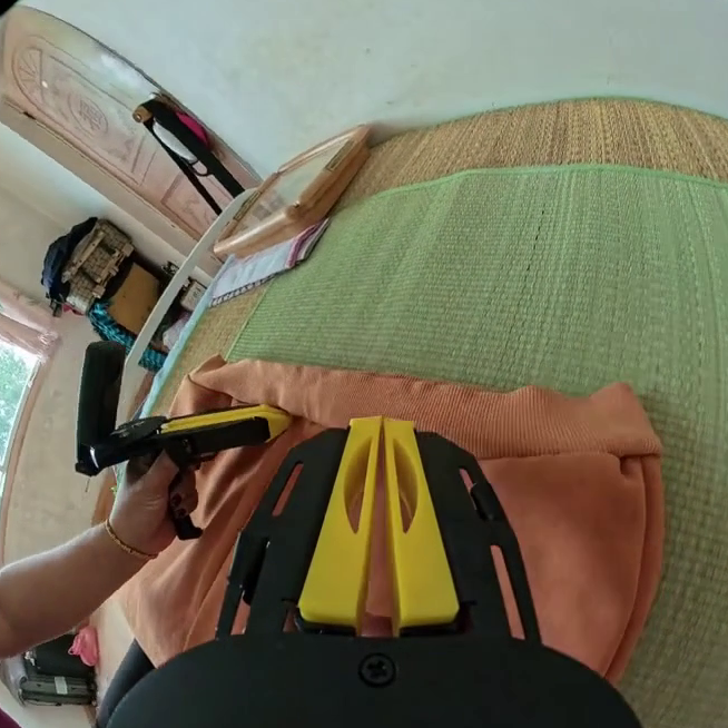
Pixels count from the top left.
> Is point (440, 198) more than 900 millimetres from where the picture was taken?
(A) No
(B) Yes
(A) No
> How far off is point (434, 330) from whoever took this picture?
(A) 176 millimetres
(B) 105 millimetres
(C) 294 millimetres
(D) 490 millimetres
(C) 294 millimetres
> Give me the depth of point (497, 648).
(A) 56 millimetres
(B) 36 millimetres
(B) 36 millimetres
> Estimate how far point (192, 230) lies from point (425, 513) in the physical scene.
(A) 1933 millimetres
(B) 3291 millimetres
(A) 1933 millimetres
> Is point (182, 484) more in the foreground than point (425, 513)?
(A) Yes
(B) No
(B) No
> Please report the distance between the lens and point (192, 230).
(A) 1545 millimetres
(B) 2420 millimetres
(A) 1545 millimetres
